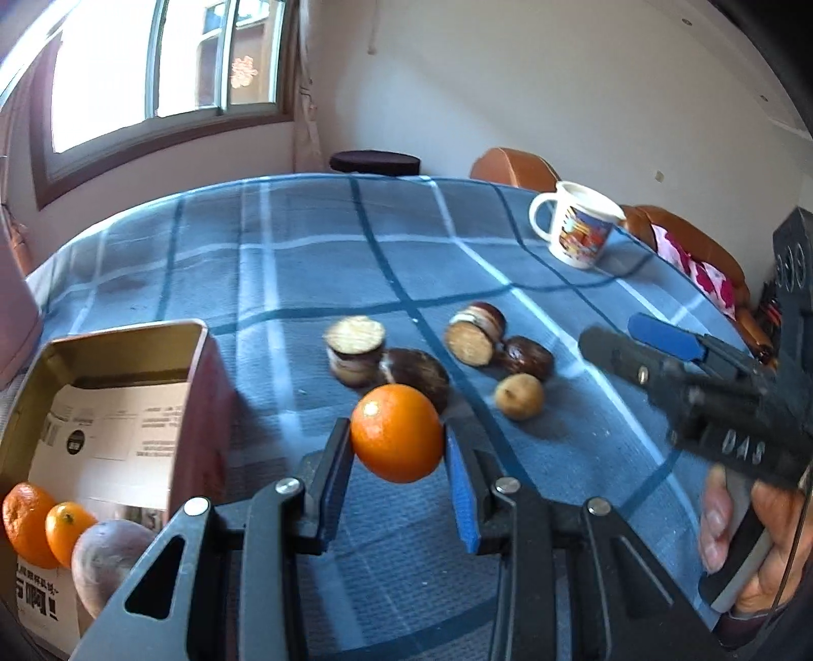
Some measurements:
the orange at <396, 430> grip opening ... 0.032m
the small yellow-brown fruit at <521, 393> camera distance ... 0.161m
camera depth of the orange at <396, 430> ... 0.102m
